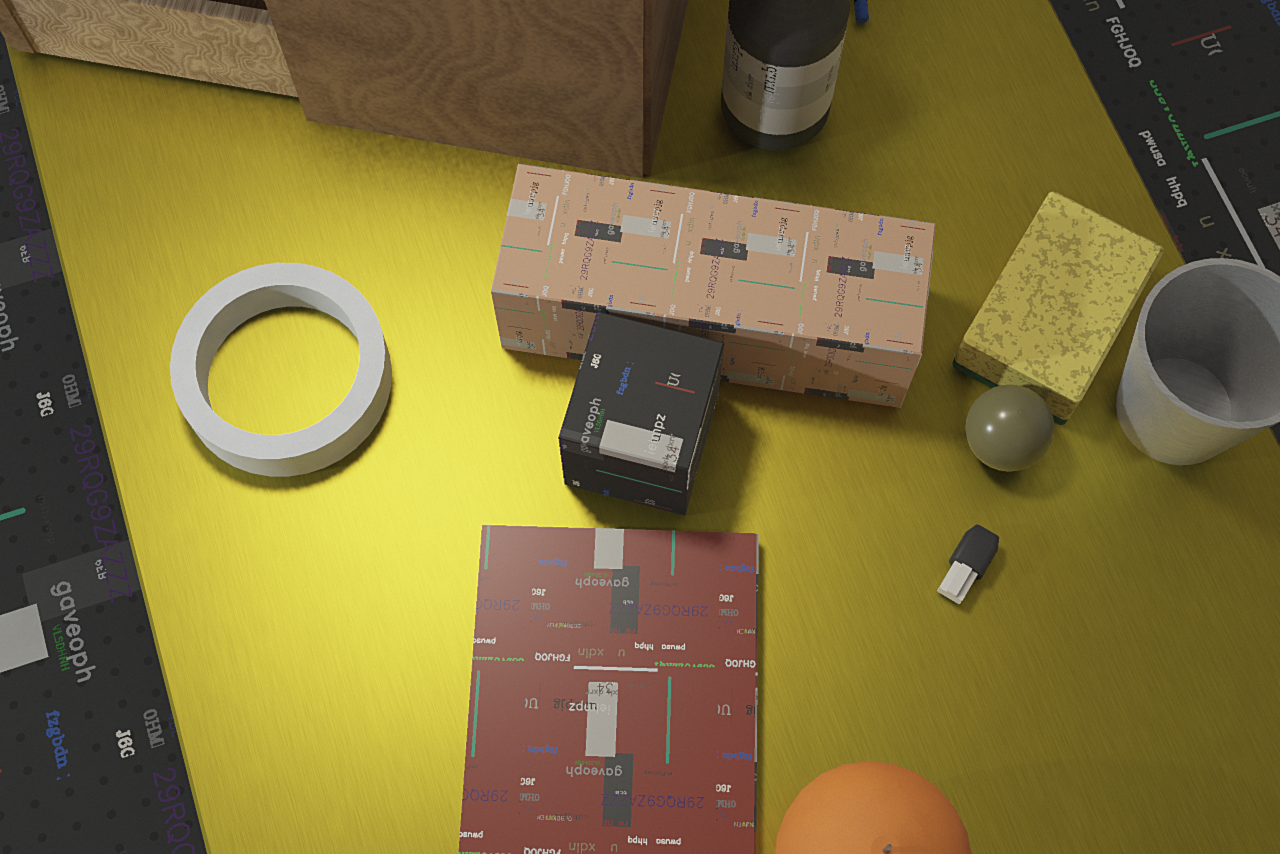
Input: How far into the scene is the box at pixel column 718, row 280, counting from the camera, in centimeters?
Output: 73.8 centimetres
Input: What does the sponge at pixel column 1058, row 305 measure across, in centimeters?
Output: 6.0 centimetres
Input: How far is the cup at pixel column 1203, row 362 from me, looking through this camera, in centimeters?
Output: 78.7 centimetres
